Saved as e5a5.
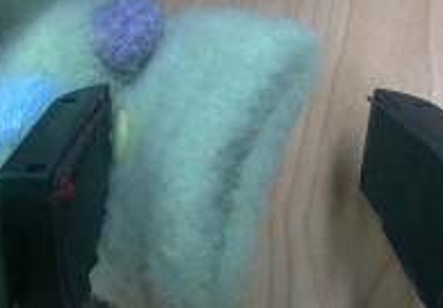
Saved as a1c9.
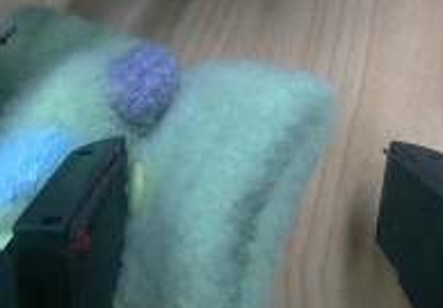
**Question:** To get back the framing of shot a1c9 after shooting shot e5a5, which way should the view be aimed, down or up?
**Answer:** Up

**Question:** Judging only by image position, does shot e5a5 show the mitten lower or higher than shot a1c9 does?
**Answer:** Higher

